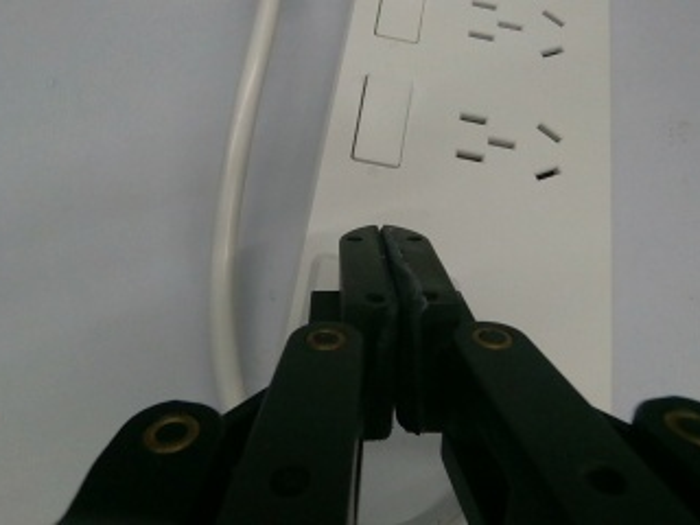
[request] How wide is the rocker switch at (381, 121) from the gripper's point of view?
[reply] 13 mm
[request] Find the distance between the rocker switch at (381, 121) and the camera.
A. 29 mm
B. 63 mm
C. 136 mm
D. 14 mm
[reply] C. 136 mm
